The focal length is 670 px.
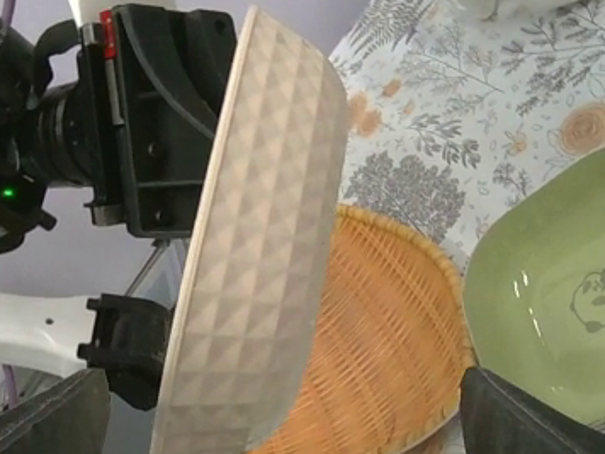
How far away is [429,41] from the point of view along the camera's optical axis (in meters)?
0.643

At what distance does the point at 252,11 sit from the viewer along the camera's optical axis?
184mm

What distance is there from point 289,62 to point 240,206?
0.048 metres

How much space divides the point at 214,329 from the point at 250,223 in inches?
1.04

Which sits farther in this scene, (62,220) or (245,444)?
(62,220)

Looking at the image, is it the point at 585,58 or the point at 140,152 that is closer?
the point at 140,152

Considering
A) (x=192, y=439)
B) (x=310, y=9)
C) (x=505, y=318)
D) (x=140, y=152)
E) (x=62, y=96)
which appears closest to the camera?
(x=192, y=439)

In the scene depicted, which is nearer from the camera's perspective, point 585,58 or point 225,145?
point 225,145

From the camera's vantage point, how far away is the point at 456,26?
2.038 ft

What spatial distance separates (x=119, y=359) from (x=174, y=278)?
0.314 meters

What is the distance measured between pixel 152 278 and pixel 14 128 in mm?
572

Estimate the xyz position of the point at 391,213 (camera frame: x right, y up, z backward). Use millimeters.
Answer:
(75, 11, -573)

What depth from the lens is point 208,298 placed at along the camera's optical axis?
149mm

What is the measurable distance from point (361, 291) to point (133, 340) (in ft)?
0.653

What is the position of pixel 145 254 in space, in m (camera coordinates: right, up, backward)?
(-0.220, -0.039, -0.930)

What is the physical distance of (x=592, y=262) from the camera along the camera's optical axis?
0.386 metres

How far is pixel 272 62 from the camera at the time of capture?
17.8cm

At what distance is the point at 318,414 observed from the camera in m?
0.501

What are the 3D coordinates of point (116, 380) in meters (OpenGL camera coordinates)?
(-0.158, -0.130, -0.554)

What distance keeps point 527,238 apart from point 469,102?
184 mm

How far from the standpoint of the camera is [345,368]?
51.3 centimetres

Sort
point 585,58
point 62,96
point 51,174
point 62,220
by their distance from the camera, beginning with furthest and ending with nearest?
point 62,220, point 585,58, point 51,174, point 62,96

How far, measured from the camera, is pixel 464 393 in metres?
0.144
